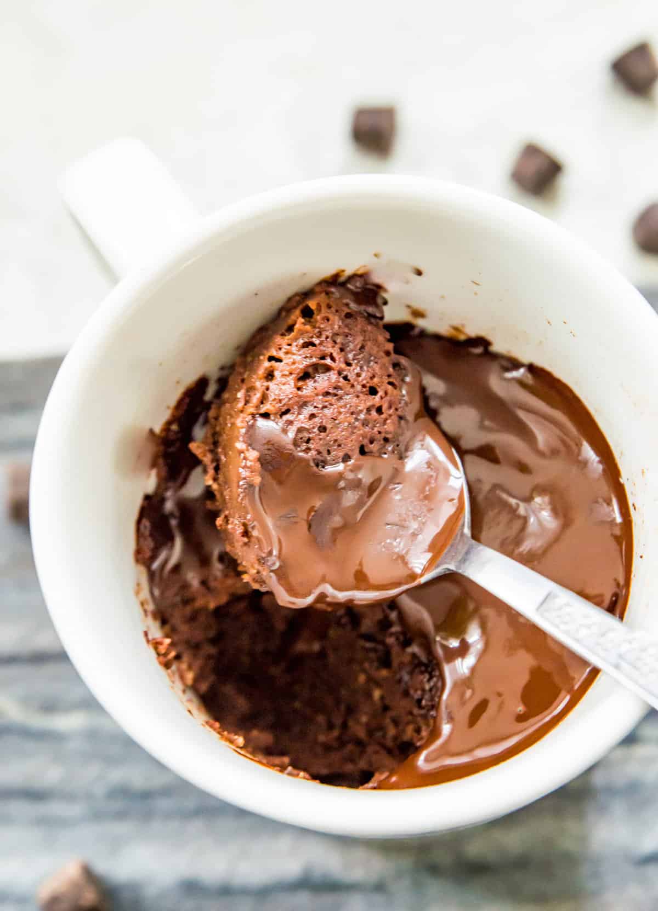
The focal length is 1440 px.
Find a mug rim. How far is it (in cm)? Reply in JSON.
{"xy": [258, 776], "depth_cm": 19.1}
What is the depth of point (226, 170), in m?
0.267
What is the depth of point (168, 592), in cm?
22.1
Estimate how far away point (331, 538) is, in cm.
20.6
